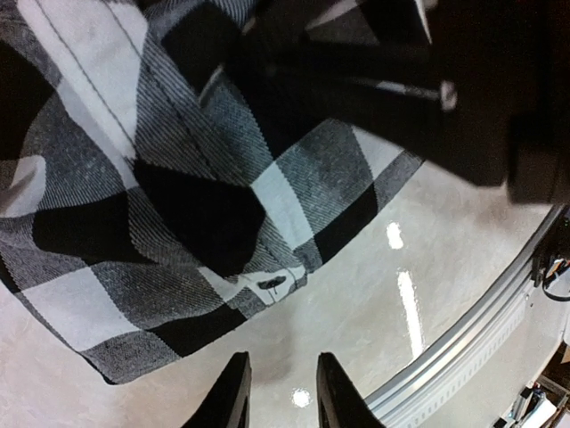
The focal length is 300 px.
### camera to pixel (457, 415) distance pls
13.4 in.

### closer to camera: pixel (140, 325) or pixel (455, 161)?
Pixel (455, 161).

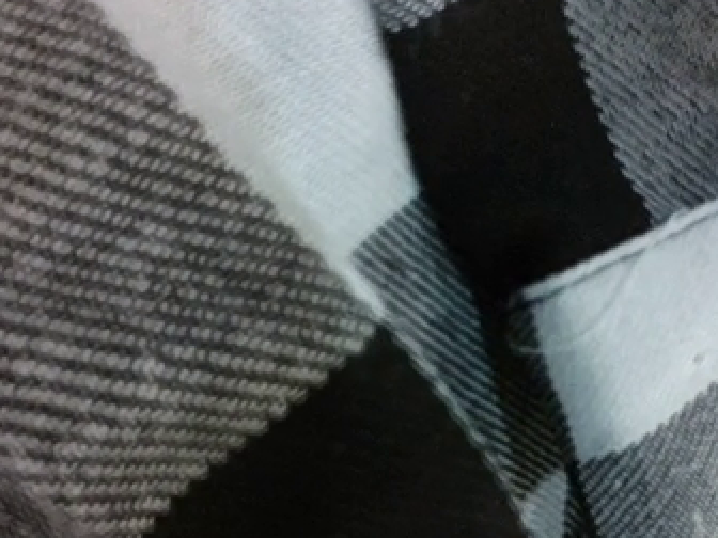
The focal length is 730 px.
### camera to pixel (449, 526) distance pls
2.5 in.

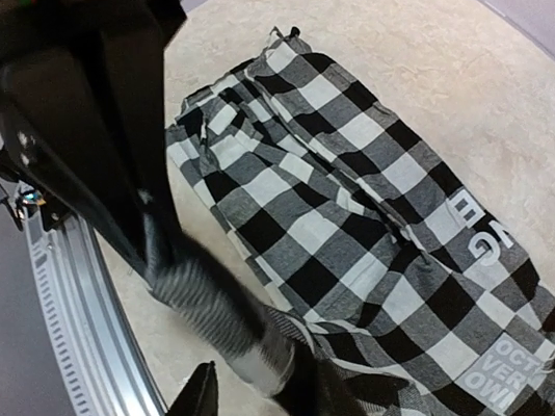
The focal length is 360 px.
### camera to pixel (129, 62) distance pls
3.4 in.

